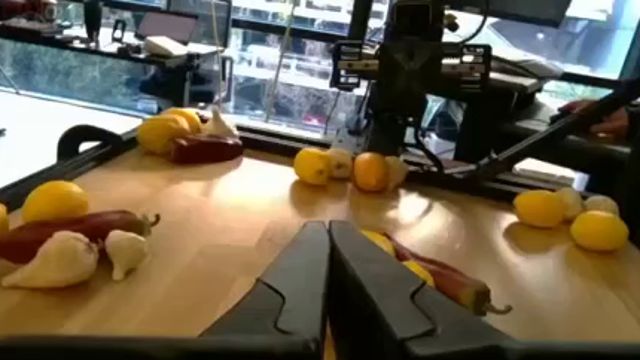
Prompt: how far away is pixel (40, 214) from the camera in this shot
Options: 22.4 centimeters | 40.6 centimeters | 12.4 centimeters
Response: 40.6 centimeters

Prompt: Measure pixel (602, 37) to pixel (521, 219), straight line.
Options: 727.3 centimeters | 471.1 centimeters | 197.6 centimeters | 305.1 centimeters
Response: 305.1 centimeters

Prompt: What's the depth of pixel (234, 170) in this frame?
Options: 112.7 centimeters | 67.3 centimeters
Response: 67.3 centimeters

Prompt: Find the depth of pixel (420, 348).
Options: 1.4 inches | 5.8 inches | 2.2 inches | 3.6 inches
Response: 2.2 inches

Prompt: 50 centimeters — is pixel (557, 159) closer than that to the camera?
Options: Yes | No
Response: No

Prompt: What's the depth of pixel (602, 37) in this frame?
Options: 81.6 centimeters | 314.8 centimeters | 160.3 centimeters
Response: 314.8 centimeters

